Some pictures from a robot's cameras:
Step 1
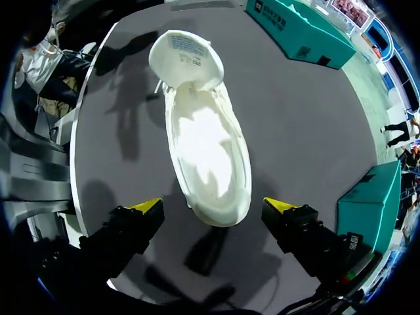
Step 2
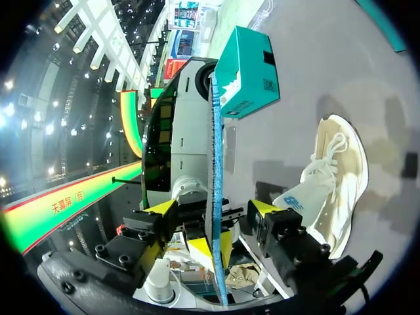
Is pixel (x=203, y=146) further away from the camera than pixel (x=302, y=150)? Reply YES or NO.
YES.
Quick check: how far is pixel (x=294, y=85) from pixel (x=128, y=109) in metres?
7.184m.
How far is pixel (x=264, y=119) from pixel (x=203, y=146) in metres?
2.214m.
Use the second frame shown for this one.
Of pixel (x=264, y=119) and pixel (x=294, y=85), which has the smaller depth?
Pixel (x=294, y=85).
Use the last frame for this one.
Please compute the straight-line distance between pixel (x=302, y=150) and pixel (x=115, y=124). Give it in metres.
7.560m.
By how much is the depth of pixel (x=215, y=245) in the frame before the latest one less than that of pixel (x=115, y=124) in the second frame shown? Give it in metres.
5.503m.
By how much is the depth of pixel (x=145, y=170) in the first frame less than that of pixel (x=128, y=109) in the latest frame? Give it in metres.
5.506m.
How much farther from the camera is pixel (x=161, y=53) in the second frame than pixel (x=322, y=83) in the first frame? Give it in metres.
5.942m.
